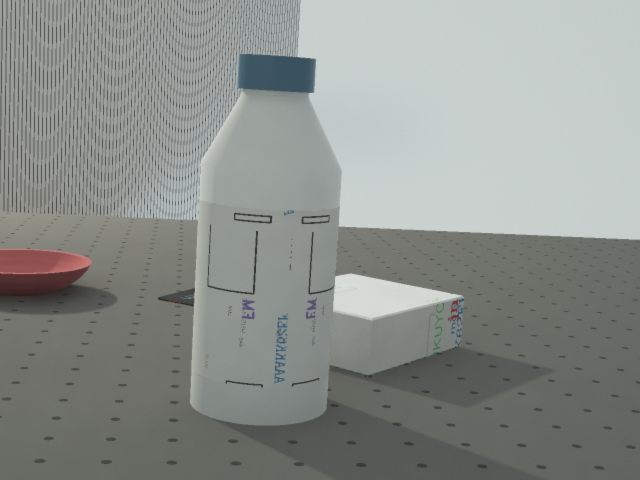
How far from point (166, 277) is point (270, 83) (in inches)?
11.90

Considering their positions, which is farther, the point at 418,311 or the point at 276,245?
the point at 418,311

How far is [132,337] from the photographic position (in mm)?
504

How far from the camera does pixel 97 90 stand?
189.50 inches

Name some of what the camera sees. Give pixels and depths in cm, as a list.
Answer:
- bottle (266, 253): 37.7 cm

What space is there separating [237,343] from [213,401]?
2.6 cm

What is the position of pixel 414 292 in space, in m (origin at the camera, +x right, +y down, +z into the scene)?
(0.049, 0.027, 0.523)

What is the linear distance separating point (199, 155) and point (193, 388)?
5089 mm

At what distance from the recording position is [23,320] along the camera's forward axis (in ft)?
1.72

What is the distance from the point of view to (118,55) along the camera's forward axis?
16.031 ft

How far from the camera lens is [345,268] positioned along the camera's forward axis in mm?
733

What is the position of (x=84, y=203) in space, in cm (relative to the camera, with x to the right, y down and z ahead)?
(-112.2, -17.4, 484.6)

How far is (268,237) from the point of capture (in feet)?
1.23

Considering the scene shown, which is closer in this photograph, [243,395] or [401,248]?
[243,395]

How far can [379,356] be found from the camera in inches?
18.35

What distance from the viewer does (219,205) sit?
14.98 inches

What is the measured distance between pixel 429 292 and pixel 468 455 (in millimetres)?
164

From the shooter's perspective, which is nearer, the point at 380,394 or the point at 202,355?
the point at 202,355
